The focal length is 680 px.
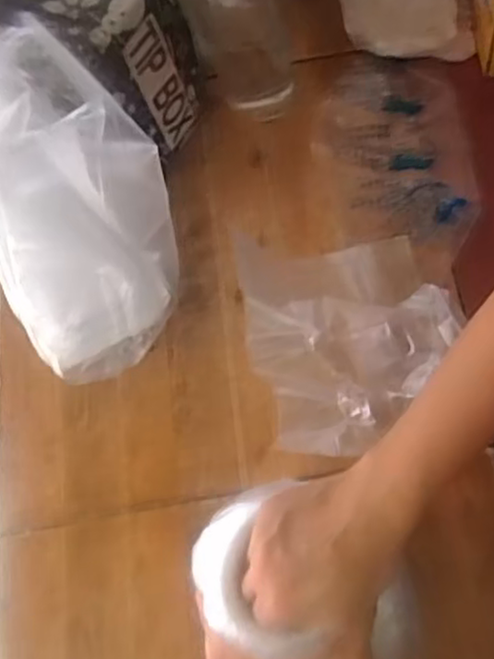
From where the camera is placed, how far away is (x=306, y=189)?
62.3 cm

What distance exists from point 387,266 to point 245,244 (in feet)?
0.404

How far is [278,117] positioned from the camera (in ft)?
2.096

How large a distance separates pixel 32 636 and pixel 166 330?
24.3 cm

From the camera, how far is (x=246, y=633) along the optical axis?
0.420 m

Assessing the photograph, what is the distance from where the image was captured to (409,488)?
39.0 cm

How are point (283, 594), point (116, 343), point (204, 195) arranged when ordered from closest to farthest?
point (283, 594) < point (116, 343) < point (204, 195)

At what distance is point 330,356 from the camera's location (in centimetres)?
53.0

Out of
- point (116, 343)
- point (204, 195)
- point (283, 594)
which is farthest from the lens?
point (204, 195)

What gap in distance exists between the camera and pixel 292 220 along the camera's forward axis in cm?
61.5

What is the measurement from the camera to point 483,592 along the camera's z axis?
483mm

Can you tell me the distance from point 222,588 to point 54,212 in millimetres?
265

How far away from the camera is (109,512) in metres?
0.553

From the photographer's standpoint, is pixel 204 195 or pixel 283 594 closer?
pixel 283 594

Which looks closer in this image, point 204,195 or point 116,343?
point 116,343

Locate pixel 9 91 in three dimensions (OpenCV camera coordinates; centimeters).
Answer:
(-13.5, -13.9, 41.5)

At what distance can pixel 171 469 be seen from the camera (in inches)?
22.02

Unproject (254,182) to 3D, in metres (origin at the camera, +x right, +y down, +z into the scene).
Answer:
(0.009, -0.138, 0.635)

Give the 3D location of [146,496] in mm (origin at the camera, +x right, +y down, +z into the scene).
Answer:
(-75, 129, 554)

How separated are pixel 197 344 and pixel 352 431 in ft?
0.499

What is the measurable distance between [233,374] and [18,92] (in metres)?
0.266

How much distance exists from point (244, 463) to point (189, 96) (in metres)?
0.323
